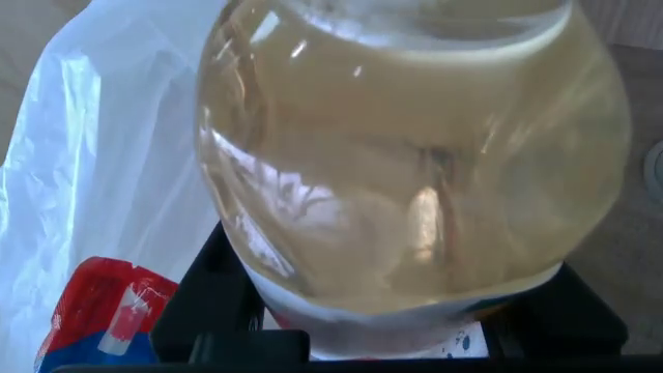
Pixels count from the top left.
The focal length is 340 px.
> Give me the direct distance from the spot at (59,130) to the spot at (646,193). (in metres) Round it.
About 0.31 m apart.
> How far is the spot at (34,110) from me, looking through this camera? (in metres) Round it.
I'd say 0.14 m.
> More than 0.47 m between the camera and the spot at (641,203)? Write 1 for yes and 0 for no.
0
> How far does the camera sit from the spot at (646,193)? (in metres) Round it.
0.19 m from the camera.
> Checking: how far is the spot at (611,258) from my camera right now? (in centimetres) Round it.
Roughly 19 cm.
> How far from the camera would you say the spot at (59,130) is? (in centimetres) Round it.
It's 14 cm away.
